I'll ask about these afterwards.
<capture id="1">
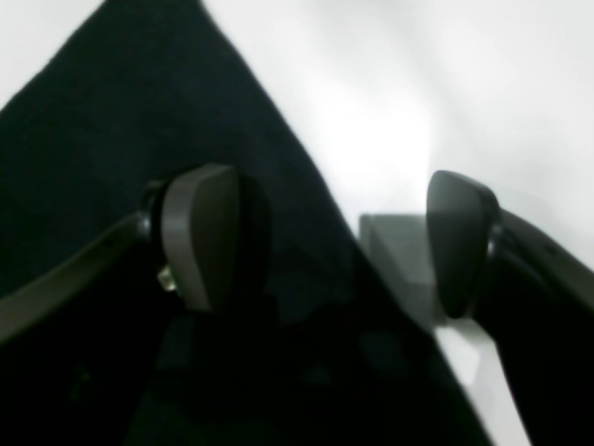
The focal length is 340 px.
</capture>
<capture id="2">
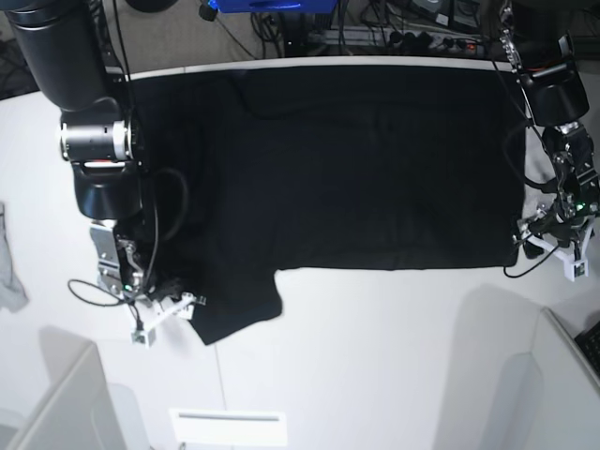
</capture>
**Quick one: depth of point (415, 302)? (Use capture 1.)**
0.122 m

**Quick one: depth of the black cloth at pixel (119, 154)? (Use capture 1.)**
0.148 m

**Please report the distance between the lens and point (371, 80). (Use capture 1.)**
0.122 m

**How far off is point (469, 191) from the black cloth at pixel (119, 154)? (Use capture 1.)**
0.136 m

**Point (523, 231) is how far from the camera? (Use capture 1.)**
0.069 m

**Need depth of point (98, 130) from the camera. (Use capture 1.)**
0.152 m

